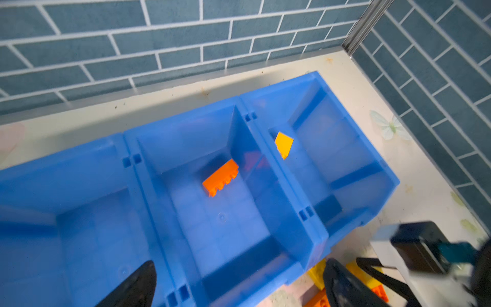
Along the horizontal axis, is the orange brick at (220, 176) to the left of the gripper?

yes

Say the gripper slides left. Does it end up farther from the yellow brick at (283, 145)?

yes

